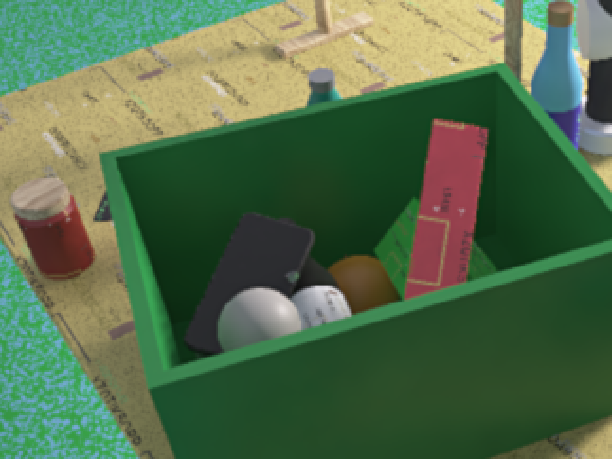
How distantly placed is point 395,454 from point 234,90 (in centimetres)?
72.3

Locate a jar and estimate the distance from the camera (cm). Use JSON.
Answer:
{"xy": [52, 228], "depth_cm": 107.1}

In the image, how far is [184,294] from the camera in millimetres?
1021

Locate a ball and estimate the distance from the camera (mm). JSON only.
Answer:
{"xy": [256, 319], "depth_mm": 760}

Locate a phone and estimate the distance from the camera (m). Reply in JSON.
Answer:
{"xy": [247, 268], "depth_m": 0.861}

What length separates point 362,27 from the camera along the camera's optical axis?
1486 mm

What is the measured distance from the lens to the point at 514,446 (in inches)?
33.53

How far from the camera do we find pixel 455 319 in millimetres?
724

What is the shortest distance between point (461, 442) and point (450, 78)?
1.183ft

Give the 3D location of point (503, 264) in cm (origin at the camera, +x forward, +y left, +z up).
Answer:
(104.3, -22.0, -3.9)

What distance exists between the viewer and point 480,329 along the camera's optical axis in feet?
2.42

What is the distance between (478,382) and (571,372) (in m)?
0.09

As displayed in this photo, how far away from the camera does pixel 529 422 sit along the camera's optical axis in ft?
2.74

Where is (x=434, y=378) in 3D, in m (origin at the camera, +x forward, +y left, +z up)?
(0.760, -0.104, -0.121)

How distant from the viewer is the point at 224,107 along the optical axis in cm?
136.1

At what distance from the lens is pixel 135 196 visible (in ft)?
3.06
